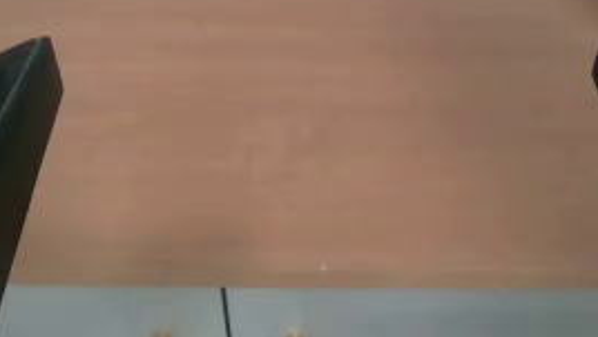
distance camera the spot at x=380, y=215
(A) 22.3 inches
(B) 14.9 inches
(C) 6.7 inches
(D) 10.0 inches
(B) 14.9 inches
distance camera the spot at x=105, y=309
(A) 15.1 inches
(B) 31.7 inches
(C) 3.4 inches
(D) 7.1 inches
(A) 15.1 inches
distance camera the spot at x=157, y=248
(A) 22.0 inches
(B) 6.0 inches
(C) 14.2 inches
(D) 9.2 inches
(C) 14.2 inches
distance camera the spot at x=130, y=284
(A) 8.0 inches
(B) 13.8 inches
(B) 13.8 inches
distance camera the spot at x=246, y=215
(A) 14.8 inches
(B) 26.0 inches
(A) 14.8 inches
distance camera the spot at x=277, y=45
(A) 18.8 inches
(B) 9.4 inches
(A) 18.8 inches
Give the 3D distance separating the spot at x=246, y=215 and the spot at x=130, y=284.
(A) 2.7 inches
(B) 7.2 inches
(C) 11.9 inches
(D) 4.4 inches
(A) 2.7 inches
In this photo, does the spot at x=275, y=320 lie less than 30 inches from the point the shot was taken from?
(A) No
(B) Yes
(B) Yes
